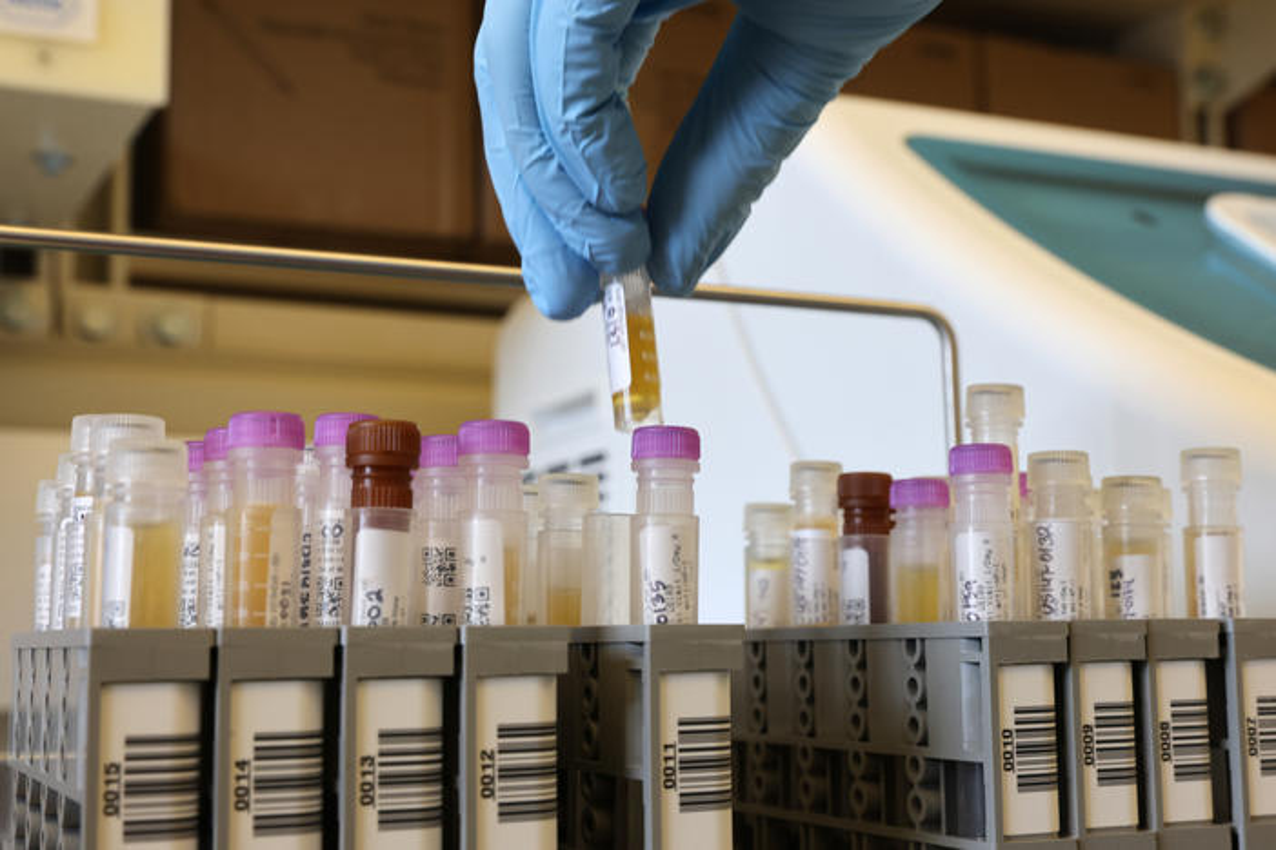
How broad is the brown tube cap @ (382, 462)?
1.2 centimetres.
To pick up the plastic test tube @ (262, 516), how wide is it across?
1.2 centimetres.
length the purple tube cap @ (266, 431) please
1.3 centimetres.
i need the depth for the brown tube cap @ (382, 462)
36.2 centimetres.
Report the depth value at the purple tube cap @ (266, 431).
36.5 centimetres.
